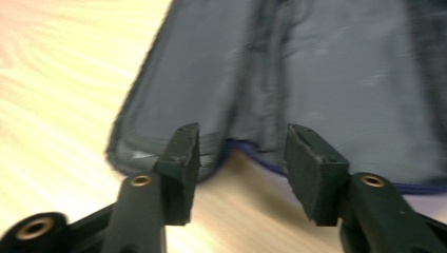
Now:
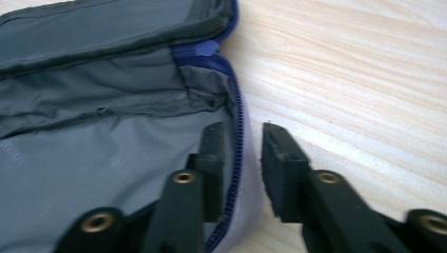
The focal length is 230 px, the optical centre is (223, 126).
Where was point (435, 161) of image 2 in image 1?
out of view
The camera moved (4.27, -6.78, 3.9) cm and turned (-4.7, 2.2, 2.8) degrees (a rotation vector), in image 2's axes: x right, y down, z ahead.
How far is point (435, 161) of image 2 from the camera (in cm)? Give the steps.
Match in image 1: out of view, so can't triangulate
Depth by eye ≈ 13.1 cm
